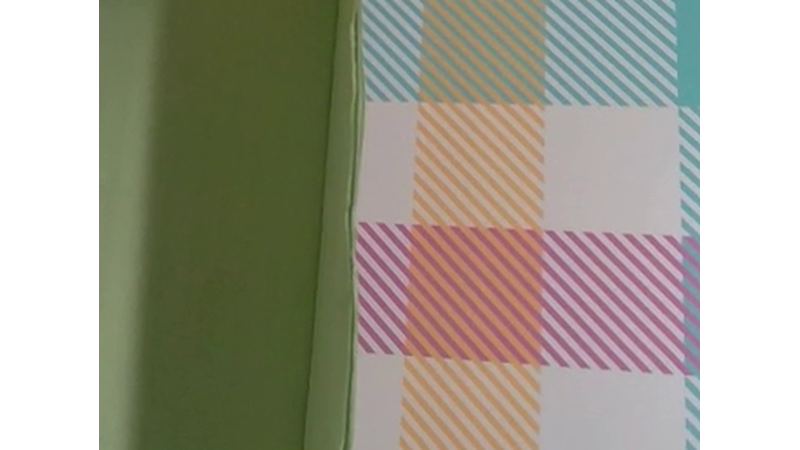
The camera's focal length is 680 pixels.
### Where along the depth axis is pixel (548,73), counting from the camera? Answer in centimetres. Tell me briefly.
Roughly 47.7 cm from the viewpoint.

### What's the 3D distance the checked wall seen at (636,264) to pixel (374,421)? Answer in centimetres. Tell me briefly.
Just about 19.8 cm.

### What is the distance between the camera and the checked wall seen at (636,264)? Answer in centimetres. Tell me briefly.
Looks like 45.3 cm.

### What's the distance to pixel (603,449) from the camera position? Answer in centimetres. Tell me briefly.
Roughly 43.7 cm.

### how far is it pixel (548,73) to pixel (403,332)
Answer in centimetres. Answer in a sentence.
I get 20.4 cm.

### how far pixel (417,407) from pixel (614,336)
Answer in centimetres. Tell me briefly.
Looks like 13.3 cm.

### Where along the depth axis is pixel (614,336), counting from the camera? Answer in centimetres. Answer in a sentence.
I'd estimate 44.7 cm.

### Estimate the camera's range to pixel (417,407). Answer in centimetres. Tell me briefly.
44.8 cm, roughly.

